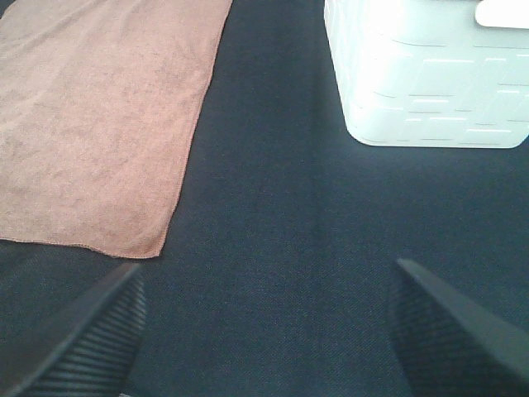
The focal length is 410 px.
the small white tag offset left or right of the jaws: Right 18.7 centimeters
vertical aim offset for the small white tag, gripper frame: Up 8.1 centimeters
the small white tag along-axis offset from the fingertips: 25.3 centimeters
